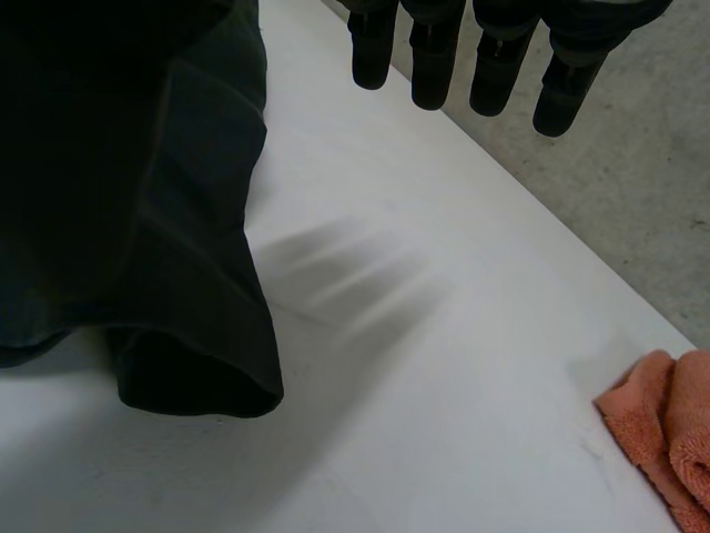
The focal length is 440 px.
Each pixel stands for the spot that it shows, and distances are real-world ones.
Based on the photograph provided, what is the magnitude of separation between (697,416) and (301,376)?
263mm

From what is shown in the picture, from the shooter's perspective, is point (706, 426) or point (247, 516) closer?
point (247, 516)

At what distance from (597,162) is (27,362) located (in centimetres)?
61.8

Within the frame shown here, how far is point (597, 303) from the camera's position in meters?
0.45

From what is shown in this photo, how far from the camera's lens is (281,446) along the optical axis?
0.16m

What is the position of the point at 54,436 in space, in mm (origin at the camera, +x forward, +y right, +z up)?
(125, -86, -50)

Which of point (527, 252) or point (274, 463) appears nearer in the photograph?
point (274, 463)

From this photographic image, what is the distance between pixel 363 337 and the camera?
8.74 inches

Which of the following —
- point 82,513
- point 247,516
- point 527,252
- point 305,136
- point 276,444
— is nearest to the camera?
point 82,513

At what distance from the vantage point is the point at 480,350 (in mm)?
273

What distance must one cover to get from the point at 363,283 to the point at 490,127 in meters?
0.47

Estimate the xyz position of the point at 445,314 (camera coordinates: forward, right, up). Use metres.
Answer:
(0.276, 0.060, -0.033)

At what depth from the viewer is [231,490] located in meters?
0.14

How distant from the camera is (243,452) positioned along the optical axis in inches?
5.91

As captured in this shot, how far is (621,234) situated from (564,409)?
381 mm

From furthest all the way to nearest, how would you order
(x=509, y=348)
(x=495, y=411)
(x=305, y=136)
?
(x=305, y=136) > (x=509, y=348) > (x=495, y=411)

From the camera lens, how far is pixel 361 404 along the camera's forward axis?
0.19 metres

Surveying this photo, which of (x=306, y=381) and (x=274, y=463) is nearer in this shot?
(x=274, y=463)

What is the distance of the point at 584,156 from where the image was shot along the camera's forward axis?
567 mm

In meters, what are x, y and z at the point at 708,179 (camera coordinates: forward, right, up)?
(0.502, 0.414, 0.097)

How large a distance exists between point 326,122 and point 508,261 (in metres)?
0.20

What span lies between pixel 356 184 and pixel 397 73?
1.323ft

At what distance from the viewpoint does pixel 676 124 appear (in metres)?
0.51
